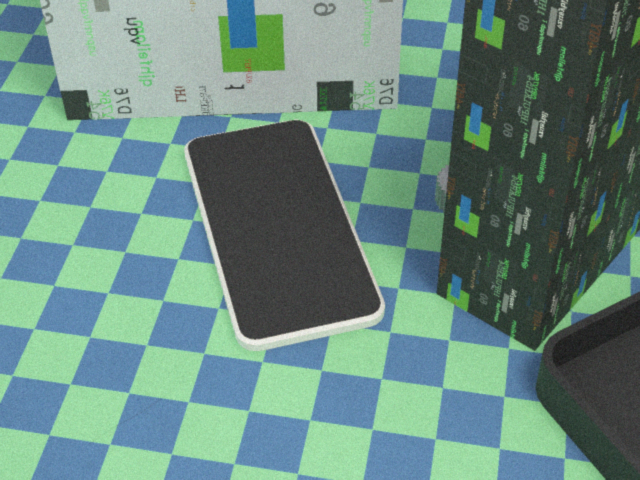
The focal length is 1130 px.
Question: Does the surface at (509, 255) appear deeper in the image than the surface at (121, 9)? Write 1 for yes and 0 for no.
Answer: 0

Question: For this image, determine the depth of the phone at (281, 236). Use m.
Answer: That's 0.606 metres.

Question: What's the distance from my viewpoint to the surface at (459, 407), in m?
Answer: Maybe 0.539 metres.

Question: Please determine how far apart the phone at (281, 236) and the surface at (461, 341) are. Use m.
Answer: Somewhere around 0.113 metres.

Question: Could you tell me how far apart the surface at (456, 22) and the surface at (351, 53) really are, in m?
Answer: About 0.123 metres.

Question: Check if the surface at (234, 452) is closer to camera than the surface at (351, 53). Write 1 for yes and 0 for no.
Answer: 1

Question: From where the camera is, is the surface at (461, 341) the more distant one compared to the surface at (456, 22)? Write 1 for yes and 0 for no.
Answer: 0

